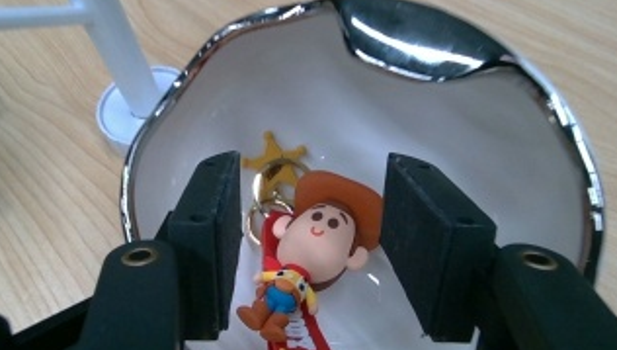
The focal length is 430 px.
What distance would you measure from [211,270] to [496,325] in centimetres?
4.9

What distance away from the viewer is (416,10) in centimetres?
11.2

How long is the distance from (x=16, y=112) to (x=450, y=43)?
0.267 meters

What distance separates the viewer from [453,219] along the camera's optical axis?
0.076m

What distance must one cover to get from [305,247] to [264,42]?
7.0 centimetres

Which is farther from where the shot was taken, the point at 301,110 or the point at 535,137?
the point at 301,110

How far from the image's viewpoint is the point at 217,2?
0.300 meters

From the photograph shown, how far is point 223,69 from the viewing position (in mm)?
146

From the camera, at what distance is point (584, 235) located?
0.102 metres

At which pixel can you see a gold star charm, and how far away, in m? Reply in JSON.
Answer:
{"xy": [276, 155], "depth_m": 0.186}

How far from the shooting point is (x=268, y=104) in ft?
0.576

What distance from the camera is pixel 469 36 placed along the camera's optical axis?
107mm

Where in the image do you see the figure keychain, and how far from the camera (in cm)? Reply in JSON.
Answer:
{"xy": [309, 253], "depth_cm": 14.5}

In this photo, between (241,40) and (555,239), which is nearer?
(555,239)

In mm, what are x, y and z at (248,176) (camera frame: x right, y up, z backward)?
(-26, -1, -182)

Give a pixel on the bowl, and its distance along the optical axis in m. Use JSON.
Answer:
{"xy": [471, 153], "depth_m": 0.147}

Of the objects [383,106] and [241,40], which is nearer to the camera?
[241,40]

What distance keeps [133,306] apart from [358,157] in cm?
13.5

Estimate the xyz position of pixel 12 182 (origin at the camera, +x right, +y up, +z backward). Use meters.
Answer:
(-0.169, -0.005, -0.230)

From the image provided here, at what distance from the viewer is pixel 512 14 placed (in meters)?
0.280
